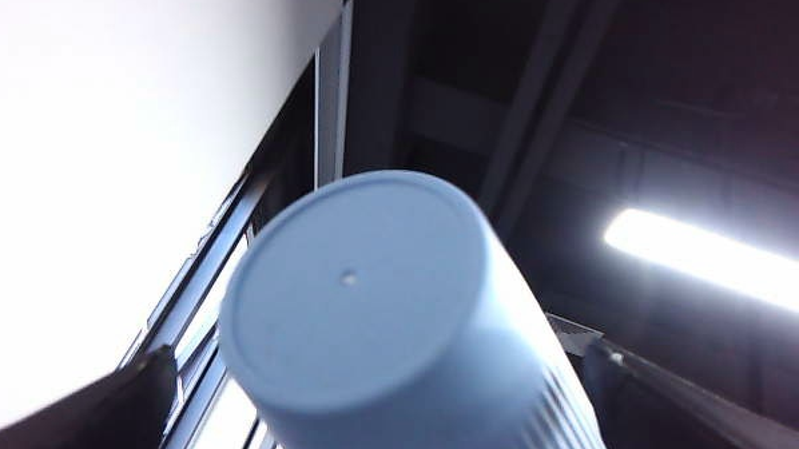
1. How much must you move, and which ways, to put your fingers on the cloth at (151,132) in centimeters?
Can't see any cloth.
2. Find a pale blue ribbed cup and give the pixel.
(385,318)
